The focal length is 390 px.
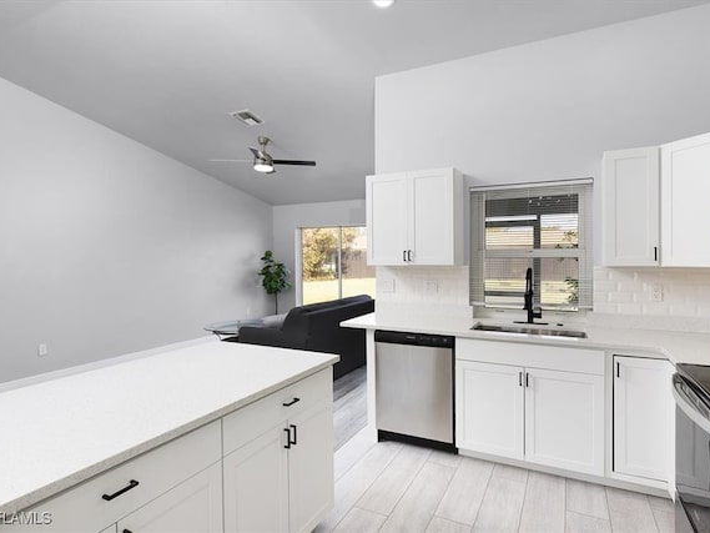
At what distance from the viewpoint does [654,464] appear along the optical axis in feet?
7.09

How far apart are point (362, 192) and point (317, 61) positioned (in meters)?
3.74

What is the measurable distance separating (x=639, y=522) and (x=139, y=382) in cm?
259

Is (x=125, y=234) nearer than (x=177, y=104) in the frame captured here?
No

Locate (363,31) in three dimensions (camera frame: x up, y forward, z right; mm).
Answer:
(1832, 3009, 70)

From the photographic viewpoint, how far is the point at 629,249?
2.52 metres

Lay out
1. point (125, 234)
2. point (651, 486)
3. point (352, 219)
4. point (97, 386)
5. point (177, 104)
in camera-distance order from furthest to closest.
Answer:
1. point (352, 219)
2. point (125, 234)
3. point (177, 104)
4. point (651, 486)
5. point (97, 386)

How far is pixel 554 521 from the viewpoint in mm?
2054

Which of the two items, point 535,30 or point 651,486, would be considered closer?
point 651,486

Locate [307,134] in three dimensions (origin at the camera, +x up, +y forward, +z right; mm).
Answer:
(1739, 5083, -621)

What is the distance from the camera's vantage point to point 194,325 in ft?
21.5

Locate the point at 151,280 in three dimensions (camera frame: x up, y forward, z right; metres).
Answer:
(-0.21, 5.88, -3.06)

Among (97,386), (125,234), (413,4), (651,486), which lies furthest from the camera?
(125,234)

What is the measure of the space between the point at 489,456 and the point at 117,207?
217 inches

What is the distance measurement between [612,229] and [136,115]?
212 inches

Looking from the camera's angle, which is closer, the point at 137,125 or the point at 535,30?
the point at 535,30

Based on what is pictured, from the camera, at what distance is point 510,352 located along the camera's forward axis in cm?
250

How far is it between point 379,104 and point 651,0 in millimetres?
2088

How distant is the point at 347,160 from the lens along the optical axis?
5.86 m

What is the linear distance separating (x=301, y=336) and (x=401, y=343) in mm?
1578

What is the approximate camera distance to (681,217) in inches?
90.1

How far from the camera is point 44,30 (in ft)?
11.8

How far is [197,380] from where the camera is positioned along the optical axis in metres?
1.61
